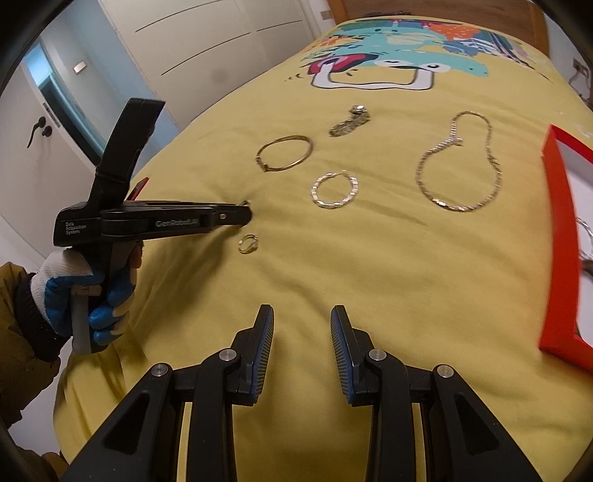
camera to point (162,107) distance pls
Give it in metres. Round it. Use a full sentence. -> Looking through the camera, point (162,107) is about 0.11 metres away.
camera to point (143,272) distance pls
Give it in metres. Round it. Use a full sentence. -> Looking through the camera, point (143,272) is about 0.24 metres away.
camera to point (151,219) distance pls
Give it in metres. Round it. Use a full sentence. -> Looking through the camera, point (151,219) is about 0.12 metres away.
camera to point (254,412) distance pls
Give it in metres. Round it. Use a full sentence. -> Looking through the camera, point (254,412) is about 0.12 metres away.
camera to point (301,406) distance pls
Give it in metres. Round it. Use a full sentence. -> Looking through the camera, point (301,406) is about 0.11 metres away.
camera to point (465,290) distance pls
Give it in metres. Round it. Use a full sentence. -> Looking through the camera, point (465,290) is about 0.11 metres away.
